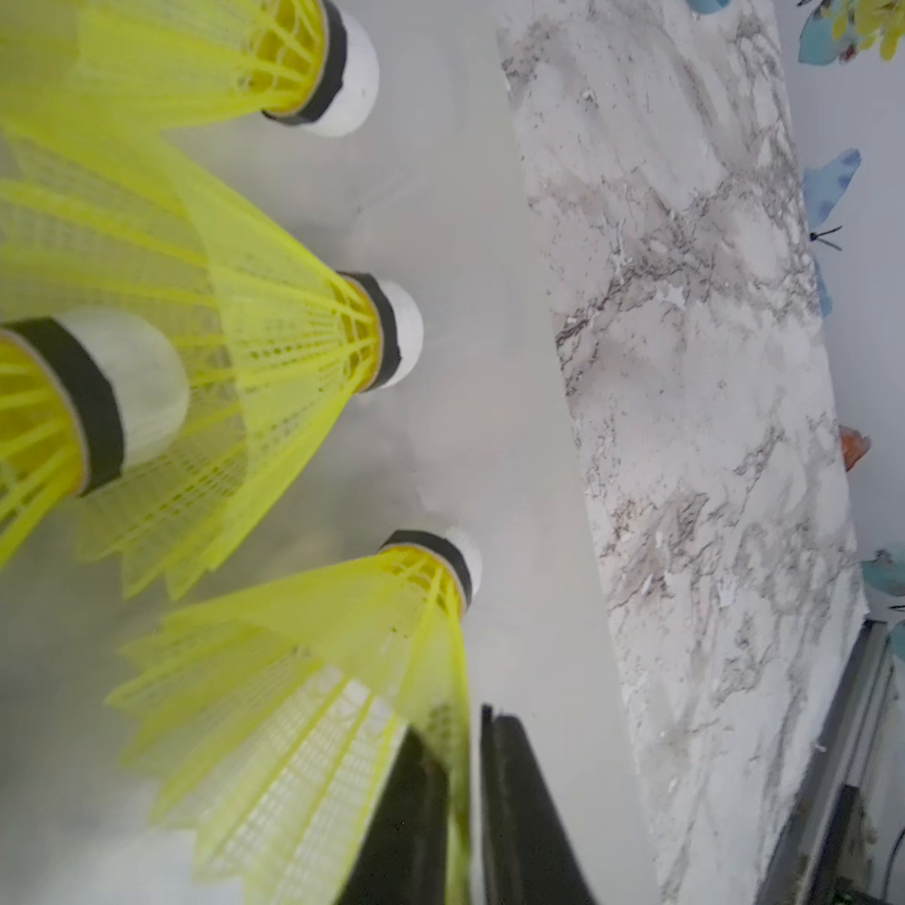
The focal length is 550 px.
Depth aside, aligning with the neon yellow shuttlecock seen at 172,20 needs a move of 4.8 centimetres to the left and 10.3 centimetres up.
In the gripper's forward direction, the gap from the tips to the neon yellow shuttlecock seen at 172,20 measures 4.7 centimetres.
